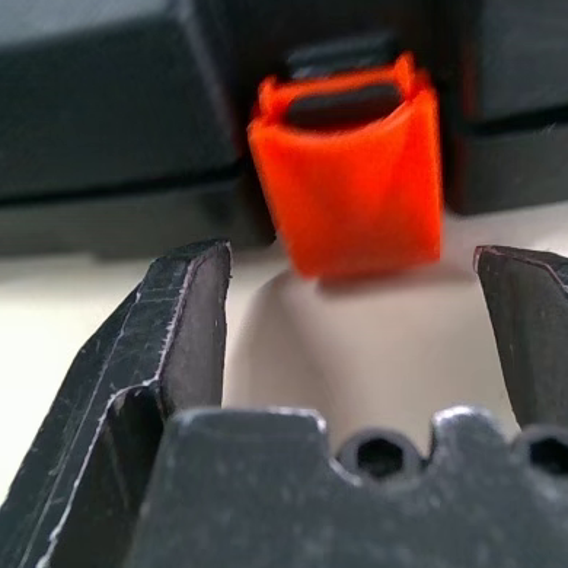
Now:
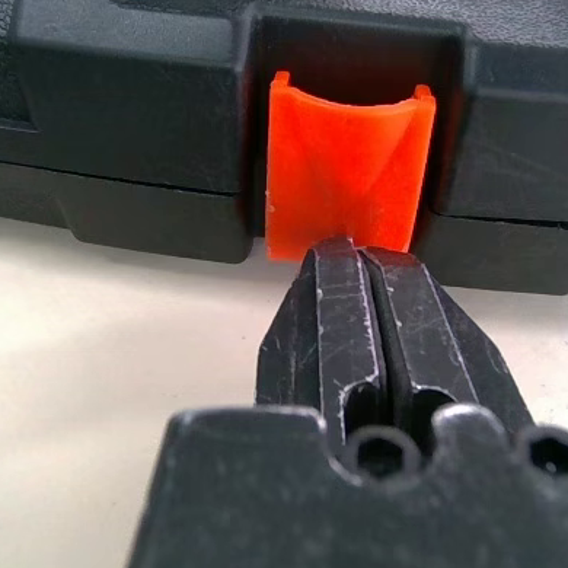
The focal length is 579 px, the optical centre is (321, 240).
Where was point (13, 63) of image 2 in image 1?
out of view
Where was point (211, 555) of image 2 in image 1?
on the gripper
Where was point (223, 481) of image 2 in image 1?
on the gripper
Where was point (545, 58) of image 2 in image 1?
out of view
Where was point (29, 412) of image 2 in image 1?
hidden
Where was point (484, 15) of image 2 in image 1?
out of view
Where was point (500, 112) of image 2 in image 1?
out of view
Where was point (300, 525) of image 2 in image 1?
on the gripper
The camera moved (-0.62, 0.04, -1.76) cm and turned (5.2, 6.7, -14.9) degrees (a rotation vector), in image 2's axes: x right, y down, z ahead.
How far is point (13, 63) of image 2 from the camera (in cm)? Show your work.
Same point in image 1: out of view, so can't triangulate
Estimated depth ≈ 9.6 cm
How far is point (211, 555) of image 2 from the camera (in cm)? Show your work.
Same point in image 1: it moves with the camera, so can't triangulate
Estimated depth ≈ 3.8 cm
